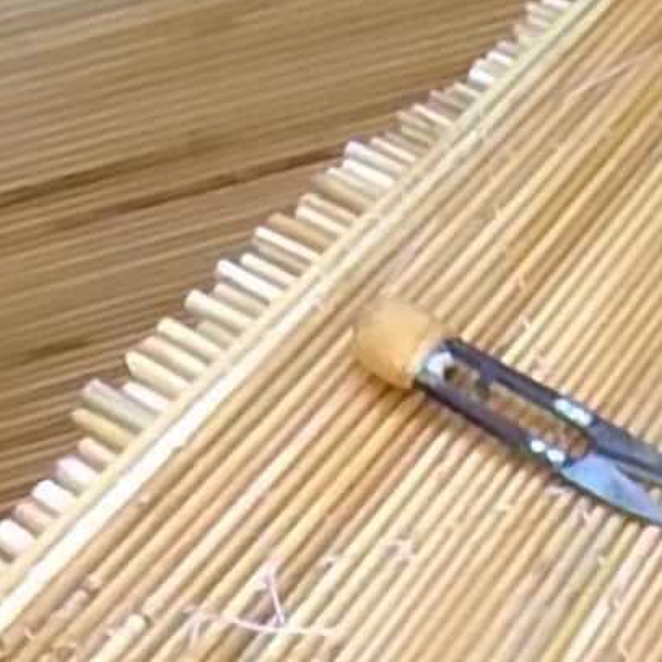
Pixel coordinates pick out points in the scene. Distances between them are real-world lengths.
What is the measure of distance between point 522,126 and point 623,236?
0.189 ft

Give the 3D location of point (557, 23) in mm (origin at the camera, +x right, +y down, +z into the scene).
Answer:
(82, -112, 456)

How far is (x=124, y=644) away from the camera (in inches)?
12.18

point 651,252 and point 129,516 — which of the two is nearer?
point 129,516

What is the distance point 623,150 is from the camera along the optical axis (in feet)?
1.347

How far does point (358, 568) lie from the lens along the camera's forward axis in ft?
1.047

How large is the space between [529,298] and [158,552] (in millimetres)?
130

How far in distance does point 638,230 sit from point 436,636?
150mm

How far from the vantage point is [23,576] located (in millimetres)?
323

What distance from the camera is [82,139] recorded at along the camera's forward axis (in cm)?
70.6

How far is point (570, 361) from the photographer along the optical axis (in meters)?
0.358

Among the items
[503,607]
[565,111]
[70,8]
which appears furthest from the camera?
[70,8]

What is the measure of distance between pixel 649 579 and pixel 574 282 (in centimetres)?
10.0

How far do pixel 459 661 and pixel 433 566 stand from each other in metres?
0.026

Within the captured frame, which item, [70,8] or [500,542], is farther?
[70,8]

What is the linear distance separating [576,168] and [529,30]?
0.079 metres

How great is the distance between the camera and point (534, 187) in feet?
1.319

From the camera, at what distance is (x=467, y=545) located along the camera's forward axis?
12.64 inches

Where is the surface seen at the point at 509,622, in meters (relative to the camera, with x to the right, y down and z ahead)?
(0.043, 0.070, 0.307)

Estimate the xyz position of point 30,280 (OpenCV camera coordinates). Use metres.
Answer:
(-0.172, -0.029, 0.737)

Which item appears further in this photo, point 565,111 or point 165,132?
point 165,132

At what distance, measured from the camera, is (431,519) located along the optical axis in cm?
32.7

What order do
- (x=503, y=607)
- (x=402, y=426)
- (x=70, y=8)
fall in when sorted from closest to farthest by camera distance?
(x=503, y=607) → (x=402, y=426) → (x=70, y=8)
